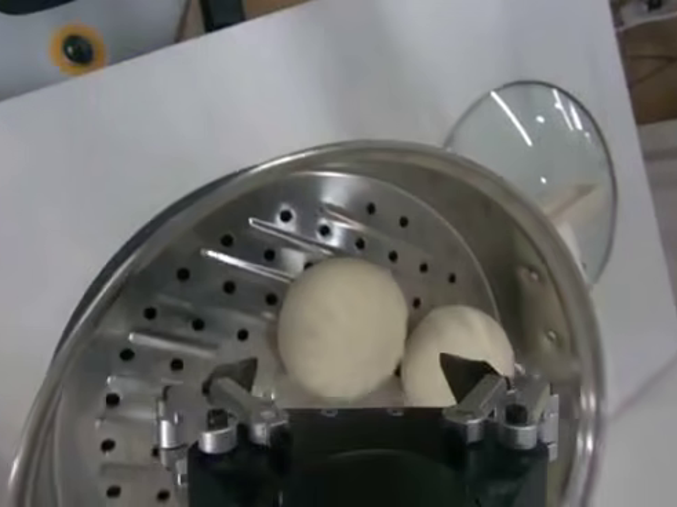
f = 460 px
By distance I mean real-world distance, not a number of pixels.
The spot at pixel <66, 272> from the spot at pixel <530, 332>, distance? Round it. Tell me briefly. They're about 34 cm apart.
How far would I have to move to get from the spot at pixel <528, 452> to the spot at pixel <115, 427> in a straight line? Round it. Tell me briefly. 19 cm
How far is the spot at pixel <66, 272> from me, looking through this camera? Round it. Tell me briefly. 34 cm, roughly.
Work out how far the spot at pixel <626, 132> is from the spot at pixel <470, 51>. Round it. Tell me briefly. 27 cm
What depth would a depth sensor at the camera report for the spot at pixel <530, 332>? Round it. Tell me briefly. The camera is 30 cm from the spot at pixel <530, 332>.
